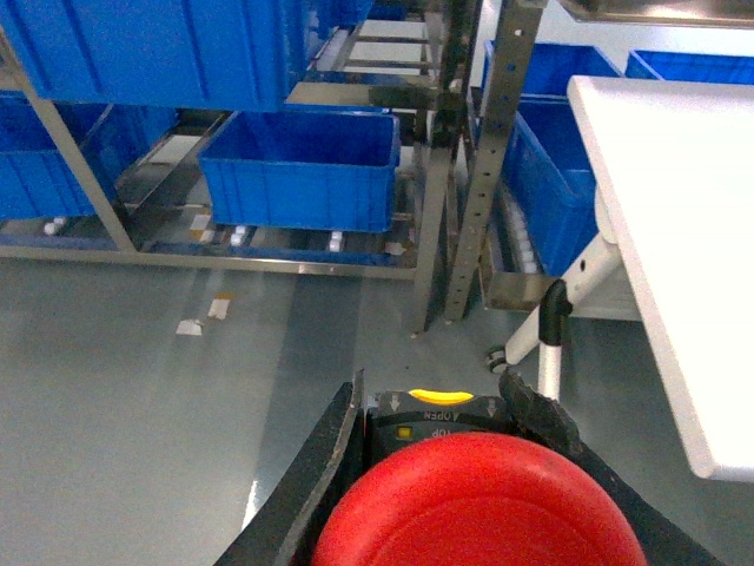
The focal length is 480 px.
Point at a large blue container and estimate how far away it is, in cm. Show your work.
Pixel: (312, 188)
Endpoints: (201, 168), (393, 173)
Size in the image = √((393 − 201)² + (173 − 168)²) = 192 px
Physical size ≈ 41.1 cm
Depth = focal length × physical size ÷ size in the image = 480 × 41.1 ÷ 192 = 102.8 cm
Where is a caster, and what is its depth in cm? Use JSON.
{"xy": [496, 360], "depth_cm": 112.8}
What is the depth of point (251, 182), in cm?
103.3
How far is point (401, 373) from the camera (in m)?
1.166
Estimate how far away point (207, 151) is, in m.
1.047
